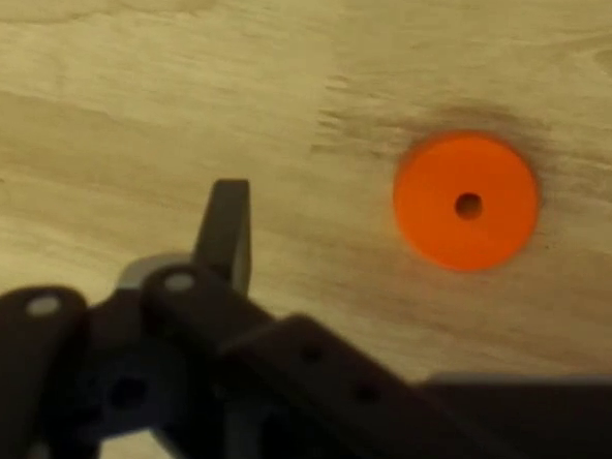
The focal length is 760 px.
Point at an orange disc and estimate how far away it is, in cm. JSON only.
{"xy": [464, 184], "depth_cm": 19.5}
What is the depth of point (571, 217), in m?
0.201
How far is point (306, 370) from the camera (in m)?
0.088
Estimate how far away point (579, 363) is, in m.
0.208
